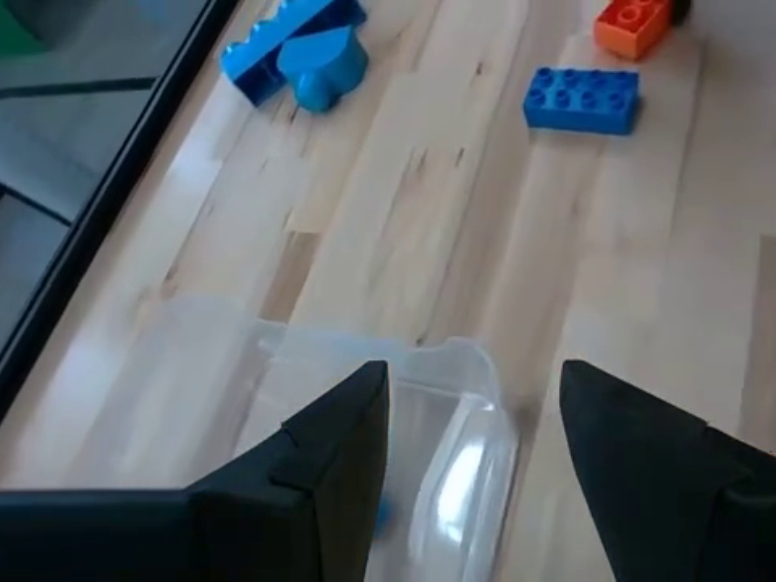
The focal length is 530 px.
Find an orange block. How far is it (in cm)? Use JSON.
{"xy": [631, 26], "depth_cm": 32.2}
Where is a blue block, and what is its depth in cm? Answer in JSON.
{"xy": [576, 99], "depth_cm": 31.8}
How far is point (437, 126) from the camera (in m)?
0.37
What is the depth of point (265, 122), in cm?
44.3
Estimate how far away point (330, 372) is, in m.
0.32
